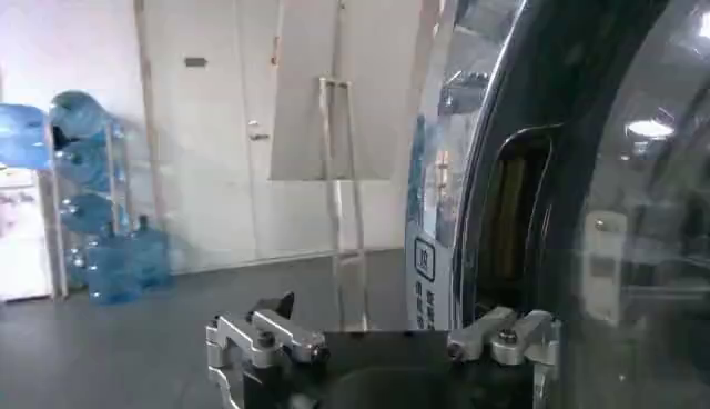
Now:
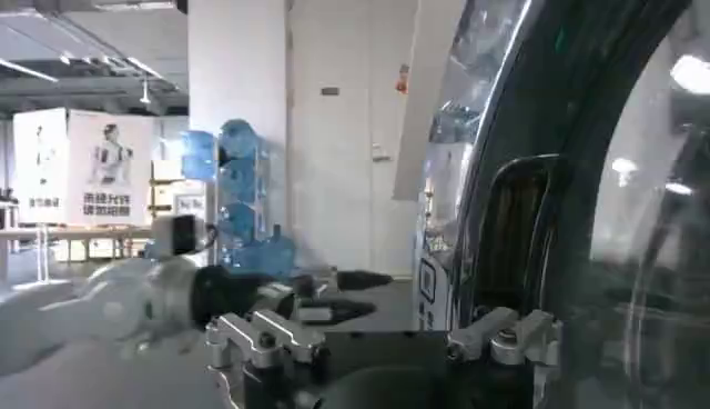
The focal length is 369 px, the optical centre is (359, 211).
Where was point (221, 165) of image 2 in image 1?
[57, 148]
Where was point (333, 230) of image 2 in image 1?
[211, 216]
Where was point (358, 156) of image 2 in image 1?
[234, 134]
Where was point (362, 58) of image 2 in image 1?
[229, 27]
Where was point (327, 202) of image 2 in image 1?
[202, 187]
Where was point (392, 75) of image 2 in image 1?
[265, 47]
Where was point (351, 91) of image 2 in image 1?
[220, 63]
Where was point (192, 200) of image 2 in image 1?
[18, 193]
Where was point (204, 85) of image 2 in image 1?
[20, 45]
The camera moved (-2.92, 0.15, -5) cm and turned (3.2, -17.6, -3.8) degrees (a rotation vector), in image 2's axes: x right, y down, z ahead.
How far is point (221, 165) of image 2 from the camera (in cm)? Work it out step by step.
In image 1: (57, 148)
Lens distortion: small
Corrected for the turn = (57, 148) rotated by (-3.2, 17.6, 3.8) degrees = (217, 165)
Disparity in x = 217 - 221 = -4 px, too small to triangulate
Depth: about 328.1 cm
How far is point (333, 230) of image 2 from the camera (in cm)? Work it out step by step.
In image 1: (211, 216)
Lens distortion: small
Corrected for the turn = (211, 216) rotated by (-3.2, 17.6, 3.8) degrees = (331, 230)
Disparity in x = 331 - 333 = -2 px, too small to triangulate
Depth: about 351.7 cm
